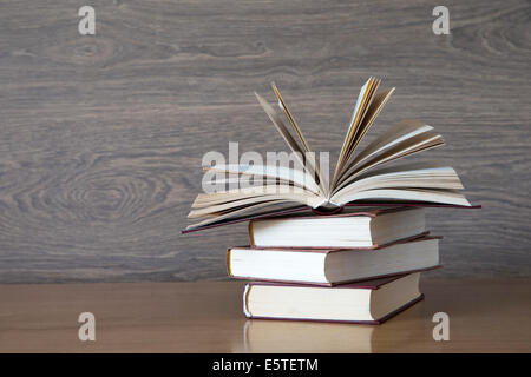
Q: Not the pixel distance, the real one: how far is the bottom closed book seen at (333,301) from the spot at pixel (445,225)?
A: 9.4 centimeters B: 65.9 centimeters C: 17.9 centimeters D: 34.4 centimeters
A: D
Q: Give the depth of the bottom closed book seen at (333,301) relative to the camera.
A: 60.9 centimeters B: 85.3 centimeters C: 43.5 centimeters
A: B
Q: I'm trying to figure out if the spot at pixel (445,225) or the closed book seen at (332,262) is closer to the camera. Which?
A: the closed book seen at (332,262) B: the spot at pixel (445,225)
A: A
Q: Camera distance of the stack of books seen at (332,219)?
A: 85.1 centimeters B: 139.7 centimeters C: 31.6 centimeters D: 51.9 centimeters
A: A
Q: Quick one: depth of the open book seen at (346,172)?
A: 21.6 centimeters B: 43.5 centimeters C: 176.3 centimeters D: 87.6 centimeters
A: D
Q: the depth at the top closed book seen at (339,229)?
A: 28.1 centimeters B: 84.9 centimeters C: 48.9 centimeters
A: B
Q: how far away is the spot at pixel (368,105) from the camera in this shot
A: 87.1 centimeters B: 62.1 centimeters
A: A
